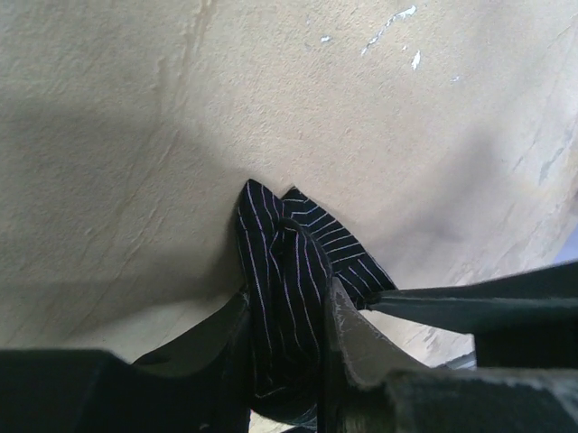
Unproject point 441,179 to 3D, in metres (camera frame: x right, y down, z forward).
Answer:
(0.090, -0.022, 0.224)

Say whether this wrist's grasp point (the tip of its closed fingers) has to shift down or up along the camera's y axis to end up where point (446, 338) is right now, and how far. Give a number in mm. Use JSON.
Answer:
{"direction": "down", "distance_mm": 108}

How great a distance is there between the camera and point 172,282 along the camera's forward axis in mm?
136

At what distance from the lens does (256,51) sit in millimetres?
114

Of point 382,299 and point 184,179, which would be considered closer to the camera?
point 184,179

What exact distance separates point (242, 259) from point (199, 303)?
27 millimetres

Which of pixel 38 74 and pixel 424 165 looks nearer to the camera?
pixel 38 74

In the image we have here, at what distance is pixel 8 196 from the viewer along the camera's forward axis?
0.308 ft

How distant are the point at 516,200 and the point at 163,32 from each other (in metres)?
0.336

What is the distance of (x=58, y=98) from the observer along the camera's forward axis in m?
0.091

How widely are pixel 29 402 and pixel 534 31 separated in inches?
10.50

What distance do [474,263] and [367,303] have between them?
22.1 cm

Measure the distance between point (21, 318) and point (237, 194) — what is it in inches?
2.77

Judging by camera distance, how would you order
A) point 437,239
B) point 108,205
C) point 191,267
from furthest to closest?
1. point 437,239
2. point 191,267
3. point 108,205

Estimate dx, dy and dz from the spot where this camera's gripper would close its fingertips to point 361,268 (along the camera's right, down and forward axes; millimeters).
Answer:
(30, -2, 30)

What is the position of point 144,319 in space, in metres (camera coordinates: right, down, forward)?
(-0.049, 0.036, 0.137)

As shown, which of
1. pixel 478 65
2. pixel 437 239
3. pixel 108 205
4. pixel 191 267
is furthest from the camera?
pixel 437 239

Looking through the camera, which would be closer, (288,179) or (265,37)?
(265,37)

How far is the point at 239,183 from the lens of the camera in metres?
0.134

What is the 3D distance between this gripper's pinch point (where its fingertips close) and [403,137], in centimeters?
8.7

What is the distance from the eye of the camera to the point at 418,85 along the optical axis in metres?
0.168

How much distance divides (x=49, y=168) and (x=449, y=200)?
0.218 meters

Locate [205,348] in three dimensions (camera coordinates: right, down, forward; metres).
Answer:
(-0.017, 0.028, 0.083)

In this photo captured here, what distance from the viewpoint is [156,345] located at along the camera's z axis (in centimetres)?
14.6

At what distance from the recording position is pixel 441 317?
0.565 feet

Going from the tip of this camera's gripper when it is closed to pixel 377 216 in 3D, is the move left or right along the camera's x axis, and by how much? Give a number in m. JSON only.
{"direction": "right", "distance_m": 0.043}

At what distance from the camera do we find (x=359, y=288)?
0.176 meters
